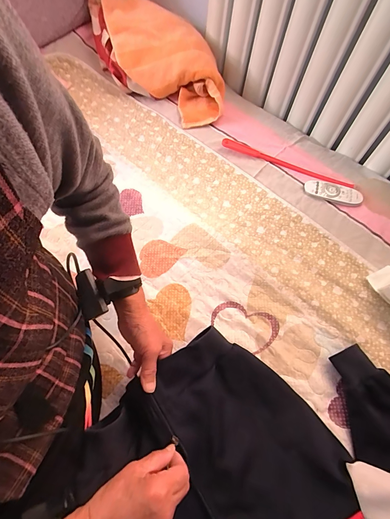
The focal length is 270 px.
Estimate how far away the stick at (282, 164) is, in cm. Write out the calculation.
Edge pixels: (222, 140), (350, 188)
Physical size across the view: about 34.1 cm
Size in pixels = sqrt((350 - 222)^2 + (188 - 140)^2) = 137 px
Distance from the camera = focal length * physical size / size in pixels = 270 * 34.1 / 137 = 67.2 cm
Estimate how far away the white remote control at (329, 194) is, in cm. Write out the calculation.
Edge pixels: (303, 186), (363, 201)
Physical size across the view: about 14.6 cm
Size in pixels = sqrt((363 - 303)^2 + (201 - 186)^2) = 62 px
Distance from the camera = focal length * physical size / size in pixels = 270 * 14.6 / 62 = 63.6 cm
